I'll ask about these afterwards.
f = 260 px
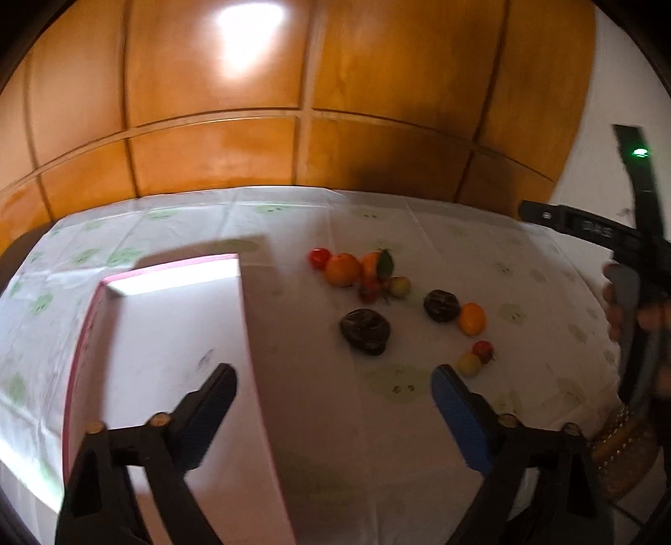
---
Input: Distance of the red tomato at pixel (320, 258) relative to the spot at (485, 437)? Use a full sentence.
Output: As the crow flies, the spot at (485, 437) to the red tomato at pixel (320, 258) is 25.5 centimetres.
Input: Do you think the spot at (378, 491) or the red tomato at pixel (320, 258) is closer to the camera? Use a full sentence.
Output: Between the red tomato at pixel (320, 258) and the spot at (378, 491), the nearer to the camera turns out to be the spot at (378, 491).
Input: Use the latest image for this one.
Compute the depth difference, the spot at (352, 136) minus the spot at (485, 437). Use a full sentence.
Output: The front-to-back separation from the spot at (485, 437) back to the spot at (352, 136) is 36.8 centimetres.
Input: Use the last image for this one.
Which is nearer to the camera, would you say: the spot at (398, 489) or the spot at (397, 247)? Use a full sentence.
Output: Comparing how far the spot at (398, 489) and the spot at (397, 247) are from the camera, the nearer is the spot at (398, 489).
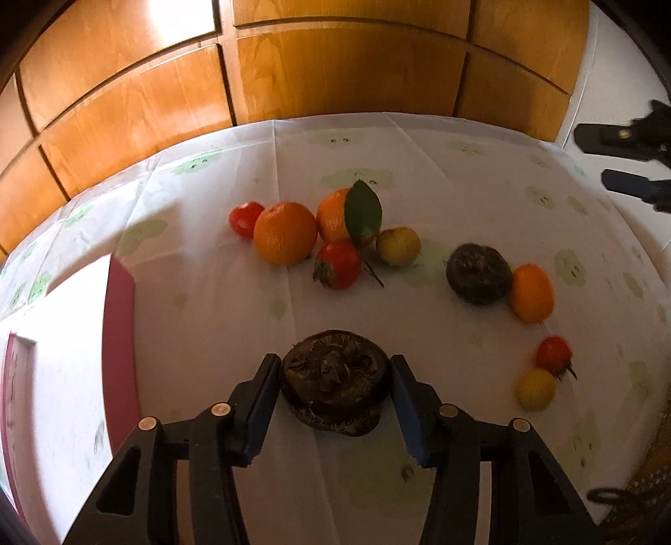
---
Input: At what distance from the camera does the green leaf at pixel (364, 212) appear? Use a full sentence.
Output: Seen from the camera, the green leaf at pixel (364, 212) lies at a depth of 13.9 centimetres.
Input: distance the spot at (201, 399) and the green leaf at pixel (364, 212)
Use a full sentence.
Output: The real-world distance between the spot at (201, 399) and the green leaf at pixel (364, 212) is approximately 13.3 centimetres.
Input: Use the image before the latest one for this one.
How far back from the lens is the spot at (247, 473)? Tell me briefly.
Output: The depth of the spot at (247, 473) is 14.3 centimetres.
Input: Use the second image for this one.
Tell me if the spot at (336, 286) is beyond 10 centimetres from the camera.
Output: Yep.
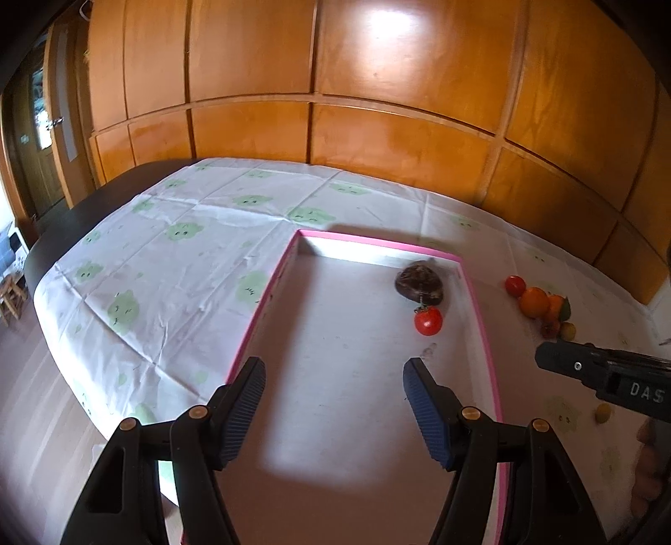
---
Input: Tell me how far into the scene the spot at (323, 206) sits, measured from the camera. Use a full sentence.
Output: By my estimate, the spot at (323, 206) is 37.0 centimetres from the camera.
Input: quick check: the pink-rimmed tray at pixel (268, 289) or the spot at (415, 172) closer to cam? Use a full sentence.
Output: In this photo, of the pink-rimmed tray at pixel (268, 289) and the spot at (415, 172), the one closer to the camera is the pink-rimmed tray at pixel (268, 289).
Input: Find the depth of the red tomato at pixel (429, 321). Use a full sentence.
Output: The z-distance from the camera to the red tomato at pixel (429, 321) is 20.7 centimetres.
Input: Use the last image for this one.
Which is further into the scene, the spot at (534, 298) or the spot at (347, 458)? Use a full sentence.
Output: Looking at the spot at (534, 298) and the spot at (347, 458), the one further back is the spot at (534, 298).
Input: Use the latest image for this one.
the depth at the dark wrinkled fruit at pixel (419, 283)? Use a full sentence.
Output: The camera sees the dark wrinkled fruit at pixel (419, 283) at a depth of 23.3 centimetres.
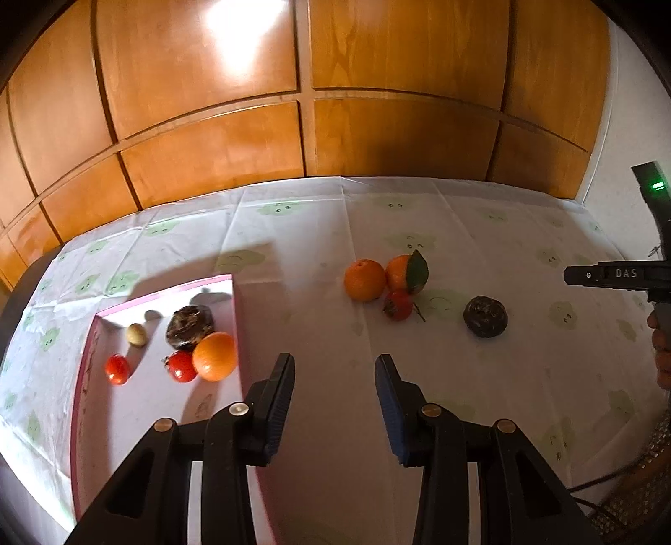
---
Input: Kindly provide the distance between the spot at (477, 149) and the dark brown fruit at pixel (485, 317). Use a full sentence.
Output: The estimated distance from the dark brown fruit at pixel (485, 317) to the spot at (477, 149) is 39.4 centimetres.
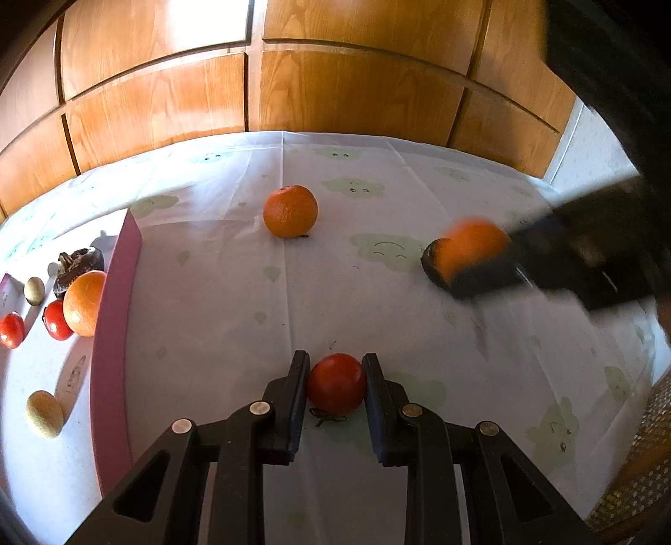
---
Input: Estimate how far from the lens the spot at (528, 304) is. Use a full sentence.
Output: Relative to the camera, the spot at (528, 304) sits at a depth of 17.6 centimetres.
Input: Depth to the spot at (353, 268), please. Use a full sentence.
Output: The z-distance from the camera to the spot at (353, 268) is 17.2 centimetres.
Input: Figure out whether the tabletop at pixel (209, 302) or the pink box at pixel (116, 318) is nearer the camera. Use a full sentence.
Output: Comparing the pink box at pixel (116, 318) with the tabletop at pixel (209, 302), the nearer to the camera is the pink box.
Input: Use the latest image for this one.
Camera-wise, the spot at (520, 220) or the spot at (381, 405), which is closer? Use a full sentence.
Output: Looking at the spot at (520, 220) and the spot at (381, 405), the camera sits closer to the spot at (381, 405).
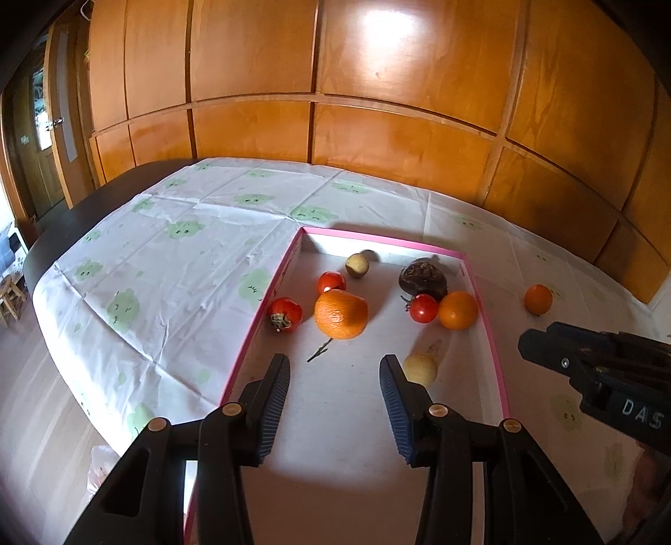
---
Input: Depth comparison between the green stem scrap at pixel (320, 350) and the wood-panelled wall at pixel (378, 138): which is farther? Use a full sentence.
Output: Between the green stem scrap at pixel (320, 350) and the wood-panelled wall at pixel (378, 138), the one lying at greater depth is the wood-panelled wall.
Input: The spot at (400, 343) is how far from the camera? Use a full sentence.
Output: By my estimate, the spot at (400, 343) is 20.8 centimetres from the camera.
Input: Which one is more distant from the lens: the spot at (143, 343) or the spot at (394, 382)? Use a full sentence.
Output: Seen from the camera, of the spot at (143, 343) and the spot at (394, 382) the further one is the spot at (143, 343).
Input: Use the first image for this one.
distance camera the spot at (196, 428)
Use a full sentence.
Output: From where the picture was taken, the spot at (196, 428) is about 6.6 centimetres away.
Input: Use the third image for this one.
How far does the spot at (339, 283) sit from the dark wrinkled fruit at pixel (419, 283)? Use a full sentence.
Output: The estimated distance from the spot at (339, 283) to the dark wrinkled fruit at pixel (419, 283) is 7.8 centimetres.
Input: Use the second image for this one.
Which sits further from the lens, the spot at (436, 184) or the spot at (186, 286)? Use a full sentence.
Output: Of the spot at (186, 286) and the spot at (436, 184), the camera is farther from the spot at (436, 184).
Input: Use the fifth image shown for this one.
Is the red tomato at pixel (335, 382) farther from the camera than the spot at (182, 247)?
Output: Nope.
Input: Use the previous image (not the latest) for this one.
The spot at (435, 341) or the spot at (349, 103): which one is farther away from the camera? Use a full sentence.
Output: Ranking the spot at (435, 341) and the spot at (349, 103) by depth, the farther comes out as the spot at (349, 103).
